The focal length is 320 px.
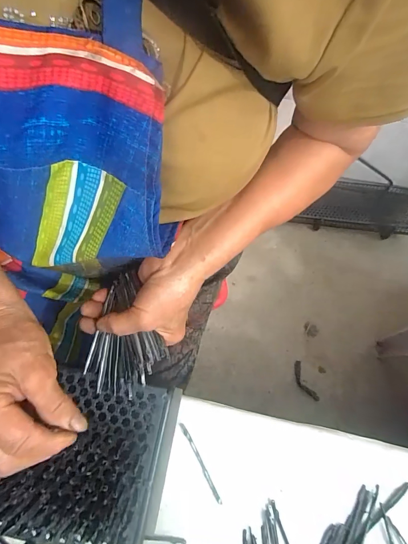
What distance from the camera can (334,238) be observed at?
109.3cm

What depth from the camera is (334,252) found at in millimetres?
1077

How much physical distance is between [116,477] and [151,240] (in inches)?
8.90

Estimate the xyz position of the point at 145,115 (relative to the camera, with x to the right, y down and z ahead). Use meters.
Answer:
(-0.032, -0.086, 0.172)

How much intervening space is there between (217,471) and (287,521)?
0.086 m

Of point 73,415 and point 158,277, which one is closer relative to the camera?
point 73,415

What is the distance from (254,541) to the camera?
1.156 feet

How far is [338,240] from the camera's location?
3.584 feet

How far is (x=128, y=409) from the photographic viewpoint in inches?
12.32

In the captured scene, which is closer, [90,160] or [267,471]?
[90,160]

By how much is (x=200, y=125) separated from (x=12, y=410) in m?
0.223

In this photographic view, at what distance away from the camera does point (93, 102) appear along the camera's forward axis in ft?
0.544

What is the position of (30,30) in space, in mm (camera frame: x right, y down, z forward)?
(-75, -104, 133)

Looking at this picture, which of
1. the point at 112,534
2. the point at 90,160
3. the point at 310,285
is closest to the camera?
the point at 90,160

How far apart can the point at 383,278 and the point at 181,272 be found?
953 mm

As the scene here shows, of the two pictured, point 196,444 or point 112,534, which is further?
point 196,444

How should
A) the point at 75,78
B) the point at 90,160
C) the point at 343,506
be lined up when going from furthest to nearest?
the point at 343,506 → the point at 90,160 → the point at 75,78

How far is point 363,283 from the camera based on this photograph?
1.037 meters

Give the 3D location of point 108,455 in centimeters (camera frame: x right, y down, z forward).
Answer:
(-8.9, 16.8, 29.9)

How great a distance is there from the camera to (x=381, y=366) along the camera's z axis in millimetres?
962

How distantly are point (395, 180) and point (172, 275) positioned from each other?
105.8 centimetres

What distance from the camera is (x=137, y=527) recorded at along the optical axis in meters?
0.286

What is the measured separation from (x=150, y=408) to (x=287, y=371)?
0.711m
